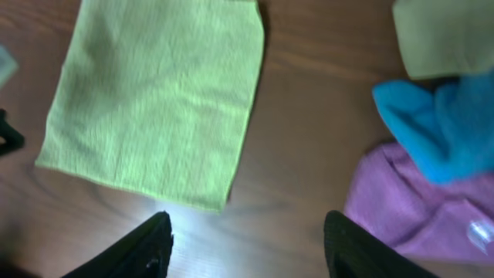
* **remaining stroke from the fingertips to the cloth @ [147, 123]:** 0.269 metres.
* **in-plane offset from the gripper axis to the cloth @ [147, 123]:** 0.145 metres left, 0.062 metres down.
